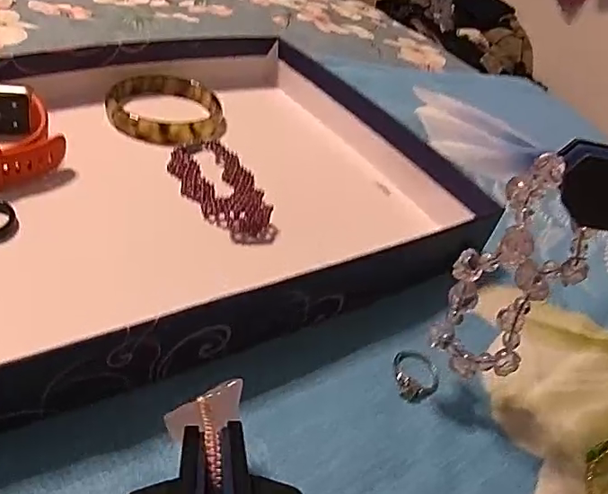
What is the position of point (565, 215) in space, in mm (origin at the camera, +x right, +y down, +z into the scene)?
(173, -24, 336)

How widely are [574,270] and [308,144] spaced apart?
0.593ft

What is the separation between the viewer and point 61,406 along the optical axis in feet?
0.451

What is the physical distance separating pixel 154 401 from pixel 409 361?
0.307ft

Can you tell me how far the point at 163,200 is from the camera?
0.226 m

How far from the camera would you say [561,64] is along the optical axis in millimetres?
1550

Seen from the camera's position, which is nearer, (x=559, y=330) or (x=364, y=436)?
(x=364, y=436)

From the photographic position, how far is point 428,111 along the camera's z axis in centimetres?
38.8

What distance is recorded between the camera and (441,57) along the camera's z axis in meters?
0.830

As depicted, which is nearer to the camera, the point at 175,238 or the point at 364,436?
the point at 364,436

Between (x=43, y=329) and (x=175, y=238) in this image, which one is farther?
(x=175, y=238)

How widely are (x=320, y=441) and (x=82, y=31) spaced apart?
0.503 metres

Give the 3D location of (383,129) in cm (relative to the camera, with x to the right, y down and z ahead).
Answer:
(4.4, -6.3, 29.1)

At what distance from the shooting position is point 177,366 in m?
0.160

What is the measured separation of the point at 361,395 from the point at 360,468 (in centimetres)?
2.7

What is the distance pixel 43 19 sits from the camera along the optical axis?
0.509 meters

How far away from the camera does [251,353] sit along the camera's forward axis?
0.180 meters

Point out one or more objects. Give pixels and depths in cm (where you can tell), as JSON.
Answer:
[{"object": "silver ring", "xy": [413, 377]}, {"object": "brown bangle", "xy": [165, 117]}, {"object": "gold ring", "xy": [605, 474]}, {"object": "tray", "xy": [41, 390], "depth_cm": 12.8}, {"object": "pink bracelet", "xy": [214, 428]}, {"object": "purple bracelet", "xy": [224, 192]}]
